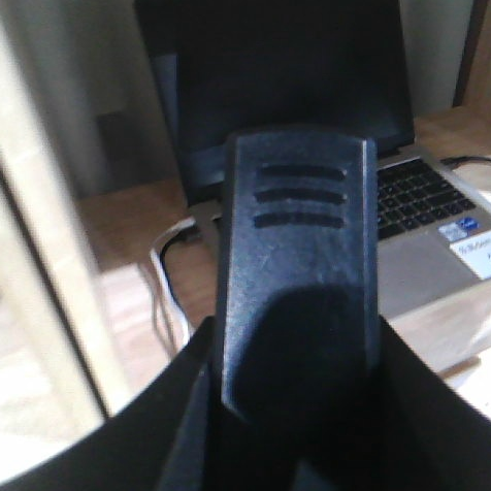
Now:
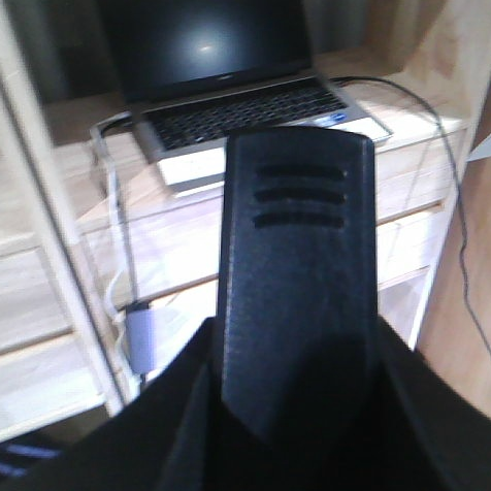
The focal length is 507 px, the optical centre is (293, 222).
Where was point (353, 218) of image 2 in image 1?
moved
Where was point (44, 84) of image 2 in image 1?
[81, 168]
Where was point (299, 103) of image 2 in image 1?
[410, 202]
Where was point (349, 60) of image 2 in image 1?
[450, 127]
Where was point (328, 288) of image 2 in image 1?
moved
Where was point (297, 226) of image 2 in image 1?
moved
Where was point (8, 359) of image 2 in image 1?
out of view
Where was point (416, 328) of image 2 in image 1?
out of view
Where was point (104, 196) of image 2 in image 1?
hidden
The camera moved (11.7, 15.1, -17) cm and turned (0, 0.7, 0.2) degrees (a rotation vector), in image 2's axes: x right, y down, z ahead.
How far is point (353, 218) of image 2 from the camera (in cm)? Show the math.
Same point in image 1: it moved, so can't triangulate
Depth ≈ 10.2 cm
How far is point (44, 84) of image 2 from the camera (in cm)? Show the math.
Same point in image 1: (81, 168)
Lens distortion: small
With the camera's turn undone = (81, 168) rotated by (0, -0.7, -0.2) degrees = (73, 168)
Shift in y = 168 − 84 = 84 px
Pixels from centre = 168 − 222 = -54 px
Depth = (focal length × move down − pixels from centre × move ahead) ÷ shift = (507 × 15.1 − (-54) × (-17)) ÷ 84 = (7655.7 − 918) ÷ 84 = 6737.7 ÷ 84 = 80.2 cm
